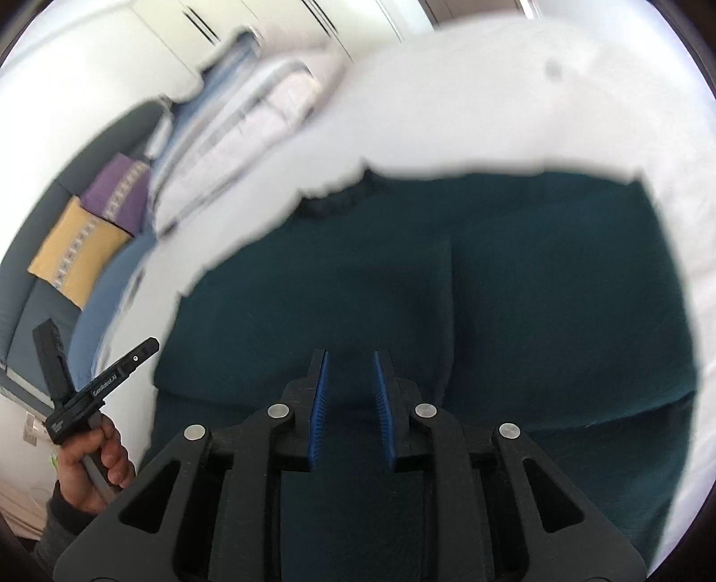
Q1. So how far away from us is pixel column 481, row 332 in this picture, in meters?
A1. 0.137 m

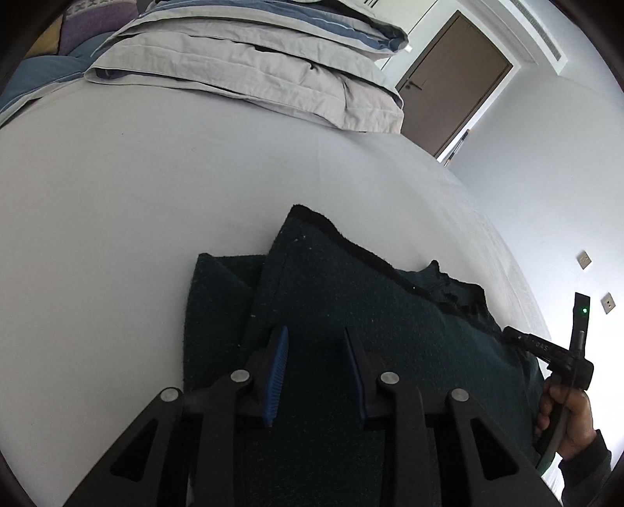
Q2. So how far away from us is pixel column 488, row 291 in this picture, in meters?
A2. 0.341 m

